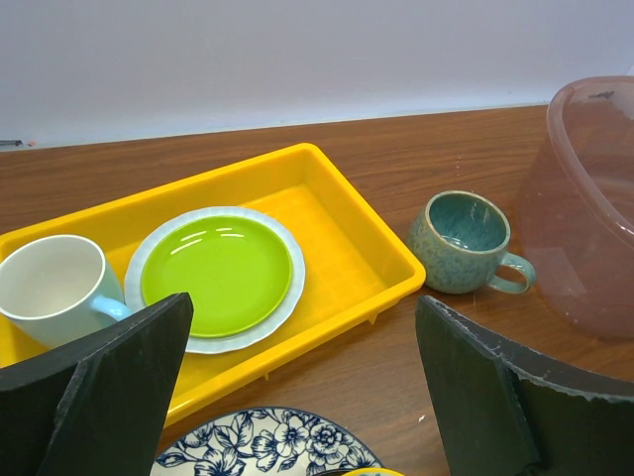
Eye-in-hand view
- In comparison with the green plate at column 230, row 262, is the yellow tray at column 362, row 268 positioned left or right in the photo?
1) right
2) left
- 1
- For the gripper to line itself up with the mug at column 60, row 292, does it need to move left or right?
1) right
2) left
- 2
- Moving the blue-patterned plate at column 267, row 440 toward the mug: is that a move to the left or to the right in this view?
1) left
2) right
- 1
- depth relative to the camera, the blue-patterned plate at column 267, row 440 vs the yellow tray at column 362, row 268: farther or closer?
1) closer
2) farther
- 1
